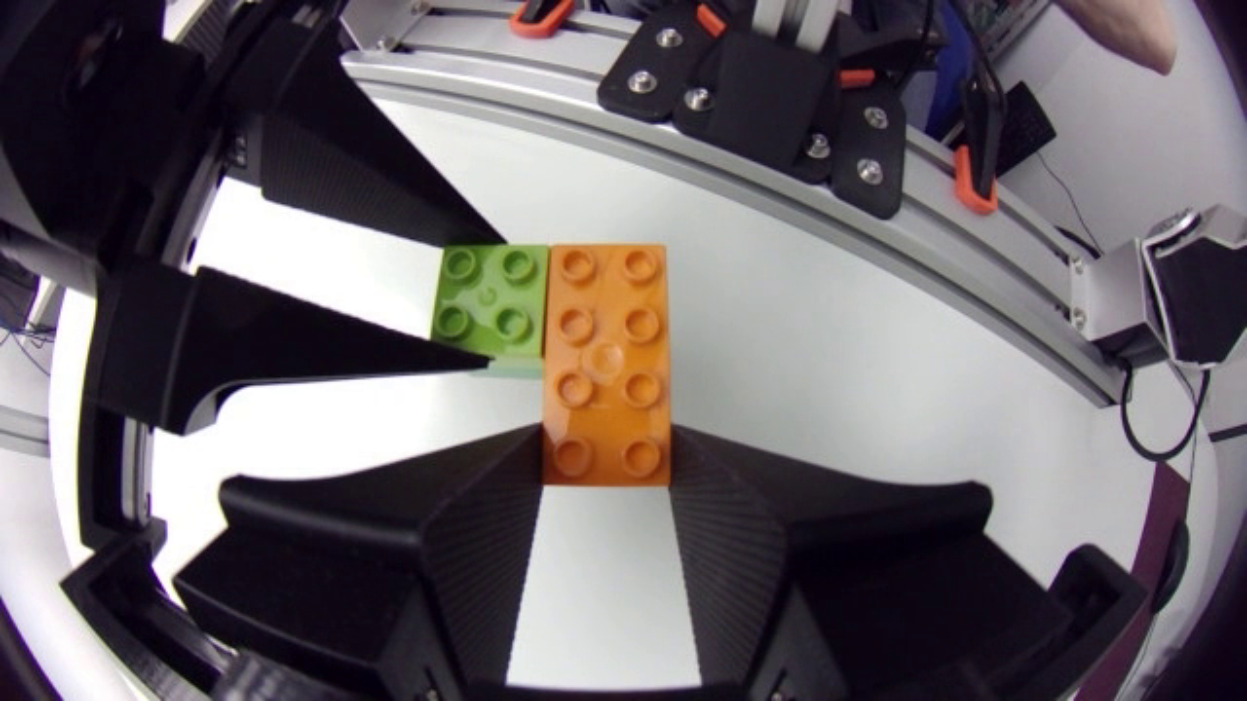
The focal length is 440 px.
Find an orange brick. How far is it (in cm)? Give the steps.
Pixel: (608, 351)
Opposite edges: (606, 246), (606, 483)
Size in pixels = 483 − 246 = 237 px
Real size ≈ 6.3 cm
Distance from the camera = focal length × real size ÷ size in pixels = 440 × 6.3 ÷ 237 = 11.7 cm
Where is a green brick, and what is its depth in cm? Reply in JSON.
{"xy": [491, 281], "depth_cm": 12.0}
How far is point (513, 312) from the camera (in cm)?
11.7
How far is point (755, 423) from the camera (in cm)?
19.7
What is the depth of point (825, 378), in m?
0.20
